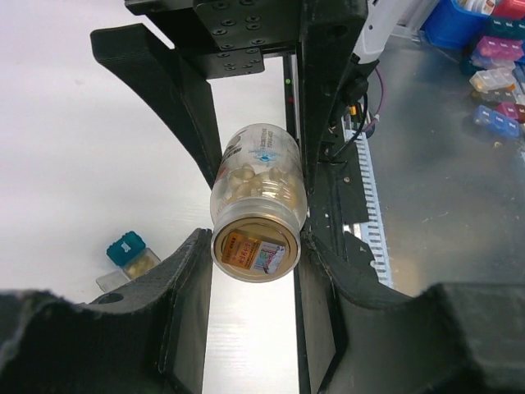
What's the actual width across the bottle seen at [257, 201] (cm)?

It's about 4.9 cm across.

how far away is the bottle seen at [257, 201] from the camera in this shot
I need it in cm.

That's 13.7 cm.

